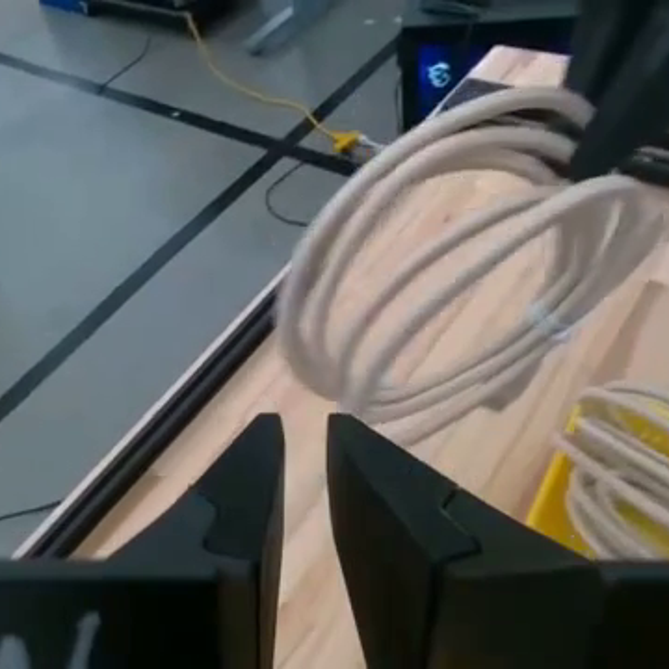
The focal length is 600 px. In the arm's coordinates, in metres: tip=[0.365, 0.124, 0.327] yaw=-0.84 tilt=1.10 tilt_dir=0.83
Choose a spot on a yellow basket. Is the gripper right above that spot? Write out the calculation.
Yellow basket: at (554, 517)
Going straight down, the gripper lands: below the picture
Error right in the picture ≈ 0.118 m
Error up in the picture ≈ 0.101 m
Picture right, in the arm's axes = (cos(yaw), sin(yaw)) = (cos(-0.84), sin(-0.84)) = (0.667, -0.745)
Picture up, in the arm's axes = (-sin(yaw), cos(yaw)) = (0.745, 0.667)
Move = error right × picture right + error up × picture up = 0.118 × (0.667, -0.745) + 0.101 × (0.745, 0.667) = (0.154, -0.021) m
Target = tip + move = (0.365, 0.124) + (0.154, -0.021) = (0.519, 0.103) m
Length of the move = √(0.154² + (-0.021)²) = 0.155 m
Lined up (within 0.02 m)? 0.155 ≥ 0.02, so no
